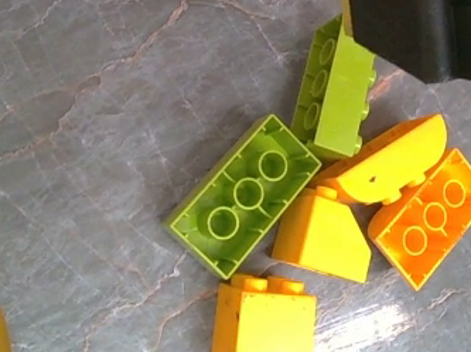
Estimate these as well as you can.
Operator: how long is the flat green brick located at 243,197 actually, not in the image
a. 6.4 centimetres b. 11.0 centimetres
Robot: a. 6.4 centimetres
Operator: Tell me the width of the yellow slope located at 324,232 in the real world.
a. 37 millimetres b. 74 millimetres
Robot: a. 37 millimetres
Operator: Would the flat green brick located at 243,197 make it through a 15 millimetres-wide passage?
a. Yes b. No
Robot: b. No
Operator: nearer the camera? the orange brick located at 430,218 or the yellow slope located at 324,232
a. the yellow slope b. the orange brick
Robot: a. the yellow slope
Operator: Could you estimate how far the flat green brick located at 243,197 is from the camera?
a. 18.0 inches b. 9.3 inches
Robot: b. 9.3 inches
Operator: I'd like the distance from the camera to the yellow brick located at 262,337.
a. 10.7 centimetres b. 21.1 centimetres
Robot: b. 21.1 centimetres
